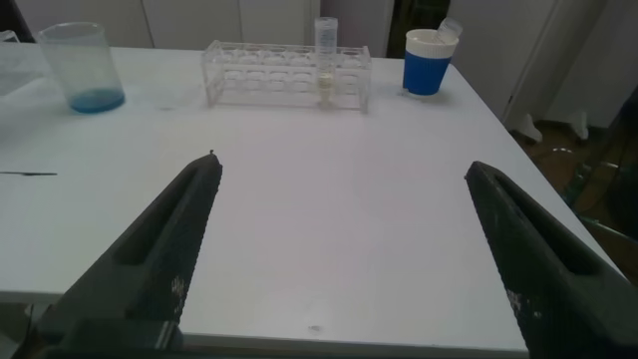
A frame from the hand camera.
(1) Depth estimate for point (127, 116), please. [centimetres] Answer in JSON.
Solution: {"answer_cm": 45.6}
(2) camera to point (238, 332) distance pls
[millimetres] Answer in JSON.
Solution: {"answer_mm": 227}
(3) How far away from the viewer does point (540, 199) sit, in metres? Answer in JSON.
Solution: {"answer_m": 0.345}
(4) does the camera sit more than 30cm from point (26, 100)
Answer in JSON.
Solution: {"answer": true}
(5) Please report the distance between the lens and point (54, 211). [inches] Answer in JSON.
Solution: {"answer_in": 12.2}
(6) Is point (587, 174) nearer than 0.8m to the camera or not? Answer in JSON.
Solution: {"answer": false}
